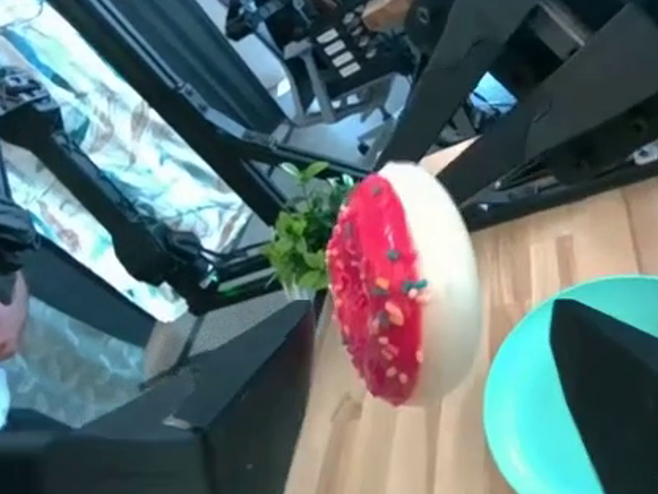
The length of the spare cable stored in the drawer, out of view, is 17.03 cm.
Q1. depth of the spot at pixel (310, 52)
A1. 1.793 m

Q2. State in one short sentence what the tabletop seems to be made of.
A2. The tabletop seems to be made of wood.

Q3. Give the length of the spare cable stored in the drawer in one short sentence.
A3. The spare cable is 17.03 cm long.

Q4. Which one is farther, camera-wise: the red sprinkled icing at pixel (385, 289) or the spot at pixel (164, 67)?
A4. the spot at pixel (164, 67)

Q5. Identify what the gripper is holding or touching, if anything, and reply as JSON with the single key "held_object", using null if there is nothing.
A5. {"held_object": "donut with sprinkles"}

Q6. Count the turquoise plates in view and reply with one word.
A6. One

